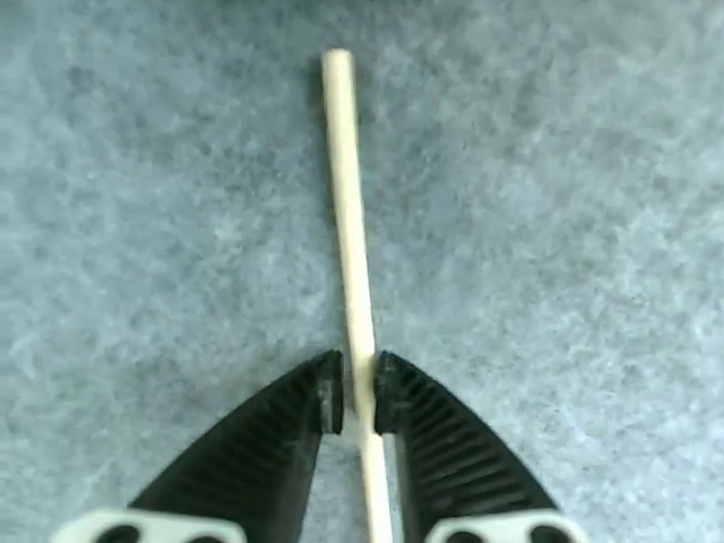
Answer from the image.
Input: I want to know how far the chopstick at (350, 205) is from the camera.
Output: Its depth is about 110 millimetres.
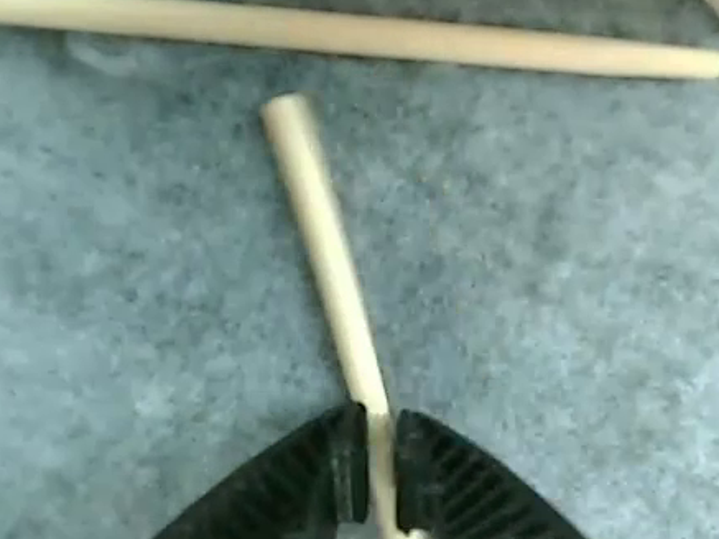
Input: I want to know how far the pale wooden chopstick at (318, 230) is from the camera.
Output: Its depth is about 118 millimetres.
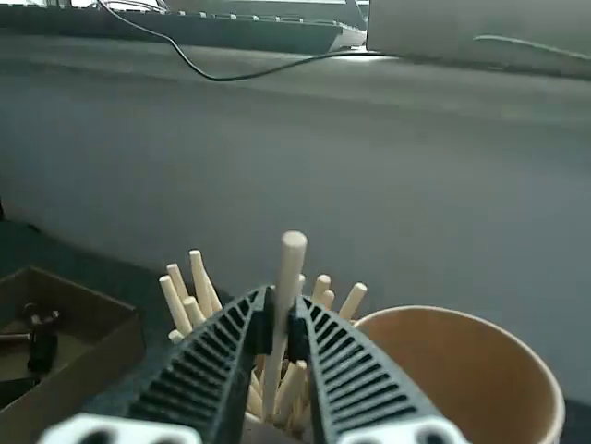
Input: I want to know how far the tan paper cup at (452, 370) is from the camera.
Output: Its depth is about 181 millimetres.
